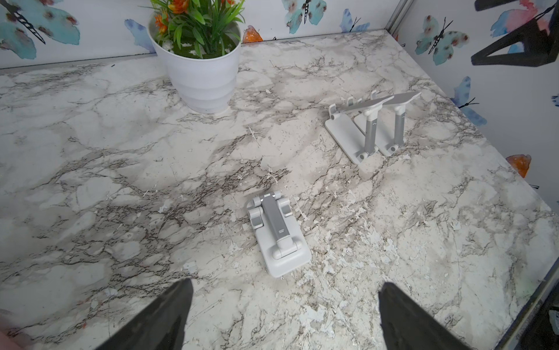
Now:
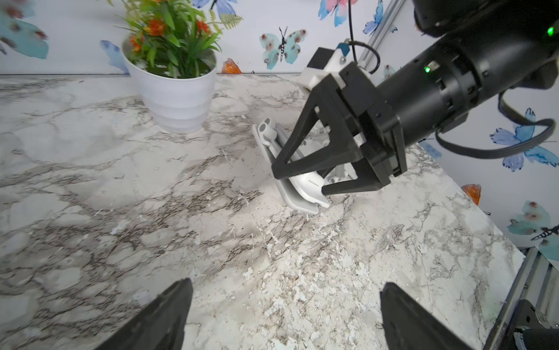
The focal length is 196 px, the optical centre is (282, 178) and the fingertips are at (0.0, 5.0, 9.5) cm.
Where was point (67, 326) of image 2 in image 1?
[136, 288]
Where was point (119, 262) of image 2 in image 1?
[169, 237]
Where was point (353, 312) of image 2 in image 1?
[380, 285]
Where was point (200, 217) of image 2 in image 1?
[234, 196]
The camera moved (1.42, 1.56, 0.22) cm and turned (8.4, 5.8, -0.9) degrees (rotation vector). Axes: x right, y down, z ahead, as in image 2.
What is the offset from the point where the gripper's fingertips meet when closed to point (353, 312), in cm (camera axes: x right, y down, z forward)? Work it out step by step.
Same point in image 1: (380, 285)
Lens distortion: small
Corrected for the turn = (380, 285) rotated by (-8.4, -5.8, 0.9) degrees = (362, 321)
Shift in x = 362 - 353 = 9 px, too small to triangulate
Depth ~ 29.4 cm
Right of the camera ~ 10.7 cm
Down from the camera ~ 18.8 cm
From the fingertips = (right, down, depth) - fingertips = (10.7, 18.8, 29.4) - (0.0, 5.0, 9.5) = (10.7, 13.8, 19.9) cm
If I closed now, would that point be between the fingertips? no
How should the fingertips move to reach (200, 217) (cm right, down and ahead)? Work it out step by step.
Same point in image 1: (234, 196)
Lens distortion: small
Corrected for the turn = (234, 196) rotated by (-8.4, -5.8, 0.9) degrees = (210, 226)
Shift in x = 210 - 200 = 10 px
Pixels from centre = 210 - 282 = -72 px
Depth = (focal length * move right - pixels from centre * move ahead) / shift = (196 * 1.42 - (-72) * 0.22) / 10 = (278.32 - (-15.84)) / 10 = 294.16 / 10 = 29.4 cm
Right of the camera ~ -12.2 cm
Down from the camera ~ 5.4 cm
From the fingertips = (right, down, depth) - fingertips = (-12.2, 5.4, 29.4) - (0.0, 5.0, 9.5) = (-12.2, 0.4, 19.9) cm
If I closed now, would that point be between the fingertips? no
